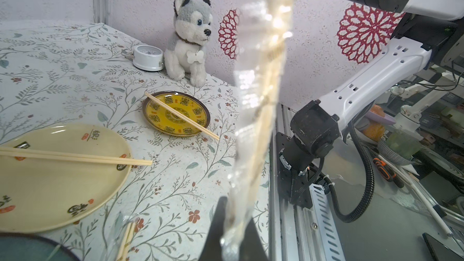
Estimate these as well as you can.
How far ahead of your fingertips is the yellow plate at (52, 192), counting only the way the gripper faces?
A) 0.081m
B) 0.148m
A

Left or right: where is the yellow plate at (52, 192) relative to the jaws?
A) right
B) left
B

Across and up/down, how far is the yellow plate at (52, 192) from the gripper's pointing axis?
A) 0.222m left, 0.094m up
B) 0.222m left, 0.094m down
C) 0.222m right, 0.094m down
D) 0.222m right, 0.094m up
B

